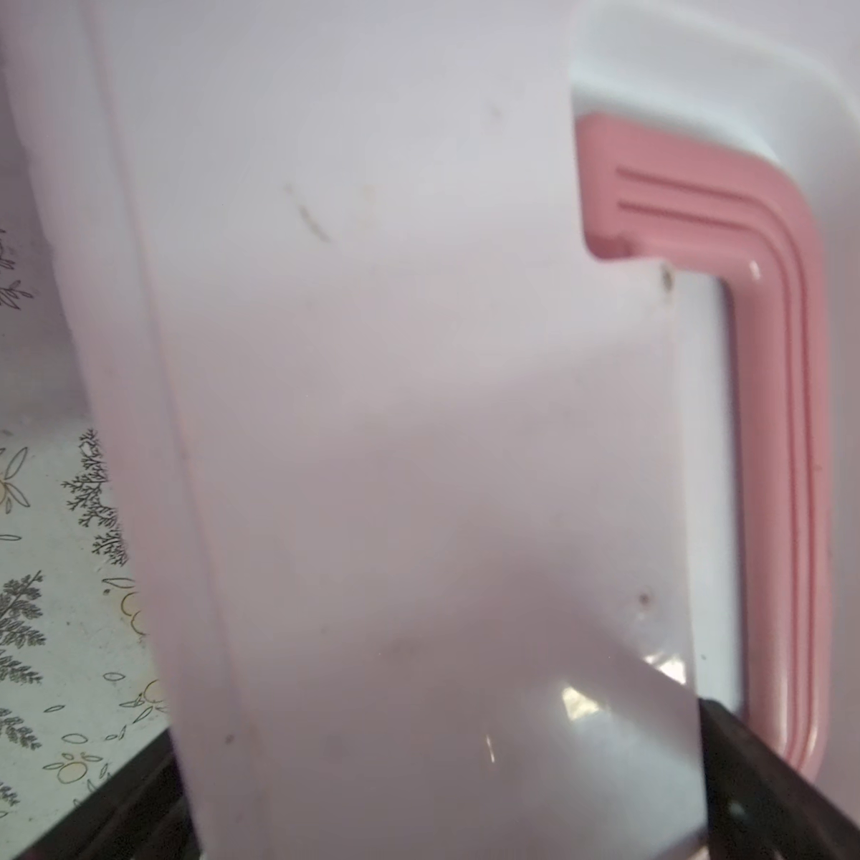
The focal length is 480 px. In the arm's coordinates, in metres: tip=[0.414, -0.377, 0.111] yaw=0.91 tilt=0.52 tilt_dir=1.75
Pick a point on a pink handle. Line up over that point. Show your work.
Pink handle: at (782, 446)
Going straight down, the gripper lands at: (362, 564)
Error right in the picture ≈ 0.051 m
Error up in the picture ≈ 0.052 m
Picture right, in the arm's axes = (cos(yaw), sin(yaw)) = (cos(0.91), sin(0.91)) = (0.614, 0.790)
Picture up, in the arm's axes = (-sin(yaw), cos(yaw)) = (-0.790, 0.614)
Move = error right * picture right + error up * picture up = 0.051 * (0.614, 0.790) + 0.052 * (-0.790, 0.614) = (-0.010, 0.072) m
Goal = tip + move = (0.414, -0.377) + (-0.010, 0.072) = (0.404, -0.305) m
Length of the move = sqrt((-0.010)^2 + 0.072^2) = 0.073 m
Lined up before the move (within 0.02 m)? 0.073 >= 0.02, so no
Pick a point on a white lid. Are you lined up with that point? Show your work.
White lid: at (387, 372)
Going straight down, the gripper lands at: (362, 564)
Error right in the picture ≈ -0.019 m (measured parallel to the ground, though from here the point appears right of the landing spot)
Error up in the picture ≈ 0.062 m
Picture right, in the arm's axes = (cos(yaw), sin(yaw)) = (cos(0.91), sin(0.91)) = (0.614, 0.790)
Picture up, in the arm's axes = (-sin(yaw), cos(yaw)) = (-0.790, 0.614)
Move = error right * picture right + error up * picture up = -0.019 * (0.614, 0.790) + 0.062 * (-0.790, 0.614) = (-0.061, 0.023) m
Goal = tip + move = (0.414, -0.377) + (-0.061, 0.023) = (0.353, -0.354) m
Length of the move = sqrt((-0.061)^2 + 0.023^2) = 0.065 m
Lined up (within 0.02 m)? 0.065 >= 0.02, so no
